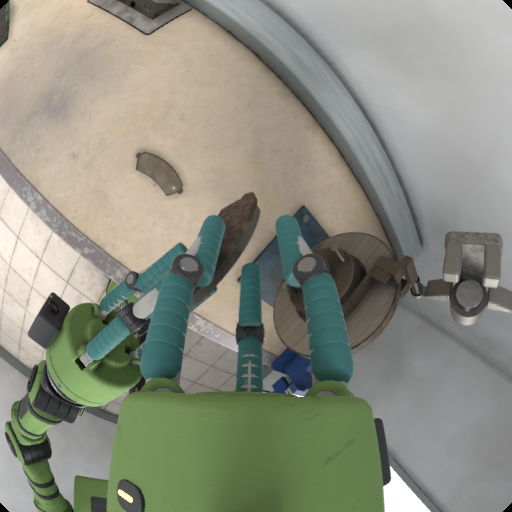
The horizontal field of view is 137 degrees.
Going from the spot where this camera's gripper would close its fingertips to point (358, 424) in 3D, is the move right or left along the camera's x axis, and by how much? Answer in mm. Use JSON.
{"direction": "right", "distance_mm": 26}

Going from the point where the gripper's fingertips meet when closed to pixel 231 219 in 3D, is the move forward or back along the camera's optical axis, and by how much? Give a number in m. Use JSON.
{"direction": "forward", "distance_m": 0.029}

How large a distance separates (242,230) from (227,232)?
0.47 inches

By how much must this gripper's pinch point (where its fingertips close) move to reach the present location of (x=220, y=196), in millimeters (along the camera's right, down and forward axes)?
(-64, -110, 262)

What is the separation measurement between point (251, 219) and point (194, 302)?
0.069 meters

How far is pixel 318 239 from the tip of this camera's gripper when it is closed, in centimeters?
38.9

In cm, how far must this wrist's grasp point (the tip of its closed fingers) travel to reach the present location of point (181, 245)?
5.1

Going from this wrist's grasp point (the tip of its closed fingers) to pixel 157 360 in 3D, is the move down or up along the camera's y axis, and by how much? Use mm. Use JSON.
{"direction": "down", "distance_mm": 34}

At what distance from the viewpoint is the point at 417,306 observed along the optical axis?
1.089m

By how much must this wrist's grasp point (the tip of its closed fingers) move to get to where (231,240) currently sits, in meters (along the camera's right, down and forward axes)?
(-0.012, -0.007, 0.006)

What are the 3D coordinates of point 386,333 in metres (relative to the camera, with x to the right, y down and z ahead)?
(0.928, 0.551, 1.260)

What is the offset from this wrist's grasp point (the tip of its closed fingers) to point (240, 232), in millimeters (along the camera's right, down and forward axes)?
(-7, -13, 10)

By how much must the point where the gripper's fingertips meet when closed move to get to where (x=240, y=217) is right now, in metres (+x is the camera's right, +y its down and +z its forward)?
(-0.008, -0.025, 0.023)

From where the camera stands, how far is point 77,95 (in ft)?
0.728

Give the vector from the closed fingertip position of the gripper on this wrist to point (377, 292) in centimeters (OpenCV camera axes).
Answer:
(17.2, 5.3, 13.1)

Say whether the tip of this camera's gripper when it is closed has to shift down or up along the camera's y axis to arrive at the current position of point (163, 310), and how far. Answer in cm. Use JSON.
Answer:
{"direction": "down", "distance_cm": 2.2}

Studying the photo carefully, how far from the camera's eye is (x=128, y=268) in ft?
1.222

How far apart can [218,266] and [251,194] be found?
0.251 ft

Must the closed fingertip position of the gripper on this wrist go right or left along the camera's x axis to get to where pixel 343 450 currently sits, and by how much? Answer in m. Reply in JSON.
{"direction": "right", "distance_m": 0.020}

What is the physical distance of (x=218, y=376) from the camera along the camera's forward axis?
5.693 feet
